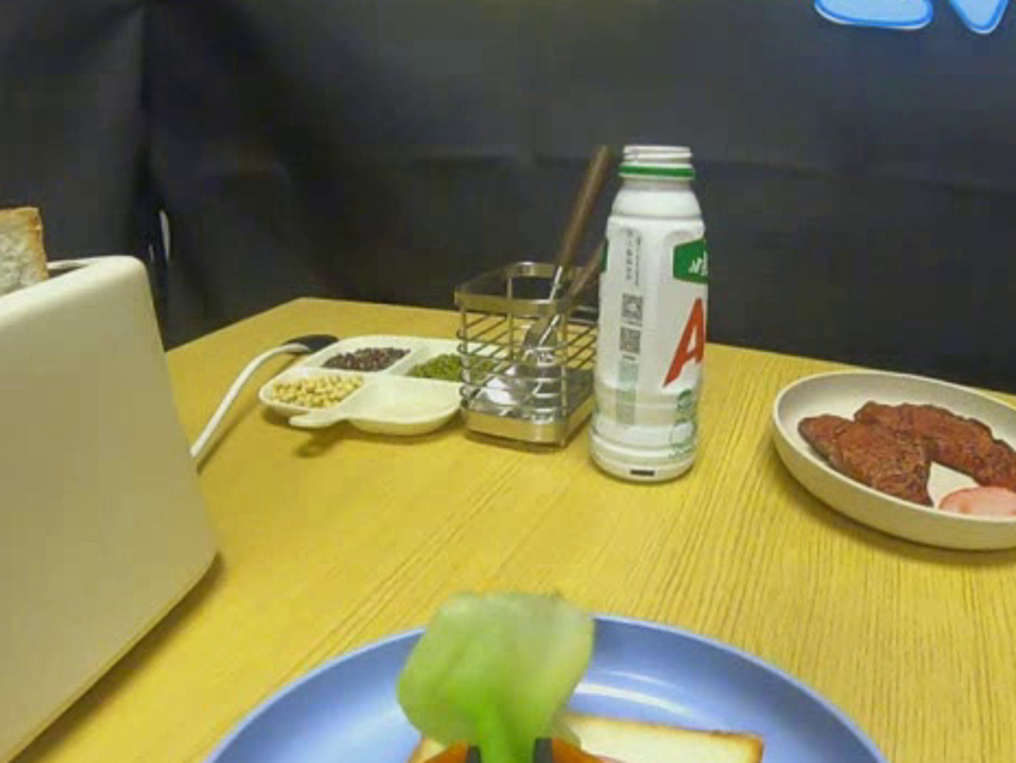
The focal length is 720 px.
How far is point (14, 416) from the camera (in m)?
0.200
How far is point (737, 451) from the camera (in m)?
0.428
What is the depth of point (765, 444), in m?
0.432
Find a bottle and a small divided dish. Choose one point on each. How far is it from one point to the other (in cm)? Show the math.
Bottle: pixel (652, 248), depth: about 33.5 cm
Small divided dish: pixel (400, 405), depth: about 48.1 cm
Gap across the image: about 16.3 cm
Depth gap = 48.1 - 33.5 = 14.6 cm
Total distance = sqrt(gap across the image^2 + depth gap^2) = sqrt(16.3^2 + 14.6^2) = 21.9 cm
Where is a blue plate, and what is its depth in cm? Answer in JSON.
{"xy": [322, 744], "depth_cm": 20.9}
